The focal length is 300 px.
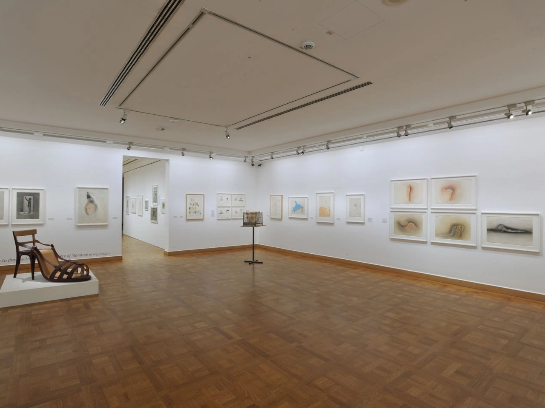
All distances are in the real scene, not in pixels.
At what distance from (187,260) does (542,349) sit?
323 inches

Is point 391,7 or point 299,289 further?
point 299,289

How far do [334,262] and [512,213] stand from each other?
183 inches

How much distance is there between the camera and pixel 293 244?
36.0ft

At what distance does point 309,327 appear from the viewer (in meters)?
4.40

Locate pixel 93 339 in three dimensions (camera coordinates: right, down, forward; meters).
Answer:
(-2.37, 1.80, 3.86)

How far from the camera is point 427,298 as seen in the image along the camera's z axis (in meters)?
5.98

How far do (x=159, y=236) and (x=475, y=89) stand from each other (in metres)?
11.0

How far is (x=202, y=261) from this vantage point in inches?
365

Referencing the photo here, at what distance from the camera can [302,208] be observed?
10630mm

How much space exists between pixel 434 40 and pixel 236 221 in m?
9.29

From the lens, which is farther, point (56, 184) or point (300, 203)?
point (300, 203)

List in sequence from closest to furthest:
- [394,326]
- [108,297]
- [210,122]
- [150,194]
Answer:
[394,326]
[108,297]
[210,122]
[150,194]

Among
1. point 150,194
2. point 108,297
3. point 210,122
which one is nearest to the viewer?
point 108,297

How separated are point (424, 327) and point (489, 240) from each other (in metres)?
3.23

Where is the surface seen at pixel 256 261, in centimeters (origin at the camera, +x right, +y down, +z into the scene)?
(-49, 177, 918)

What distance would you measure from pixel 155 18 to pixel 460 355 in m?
5.26

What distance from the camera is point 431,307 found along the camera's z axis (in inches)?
215

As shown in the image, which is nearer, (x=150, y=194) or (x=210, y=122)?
(x=210, y=122)

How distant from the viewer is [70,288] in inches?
220

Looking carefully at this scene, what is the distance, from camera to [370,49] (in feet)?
12.8

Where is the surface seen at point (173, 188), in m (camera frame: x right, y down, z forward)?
(-3.46, -0.55, 10.26)

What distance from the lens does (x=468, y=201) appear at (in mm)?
6824
